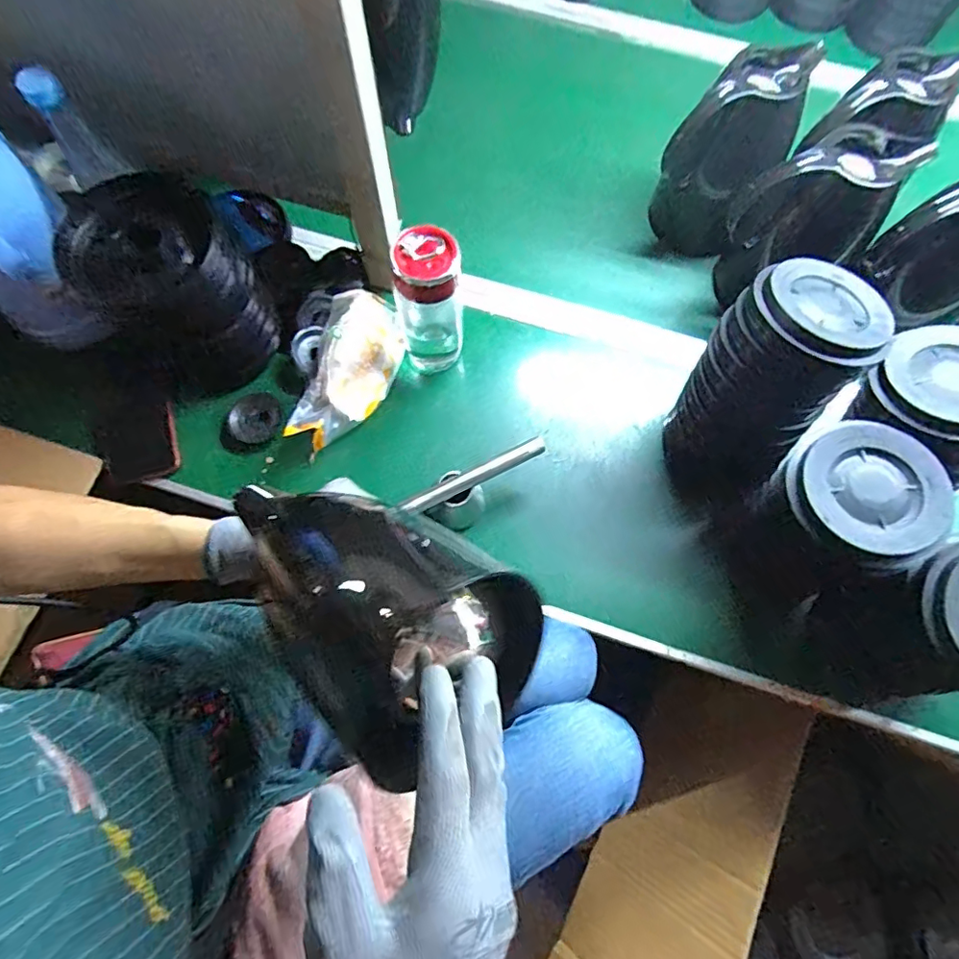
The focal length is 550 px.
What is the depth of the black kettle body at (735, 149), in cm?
64.6
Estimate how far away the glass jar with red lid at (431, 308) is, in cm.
58.0
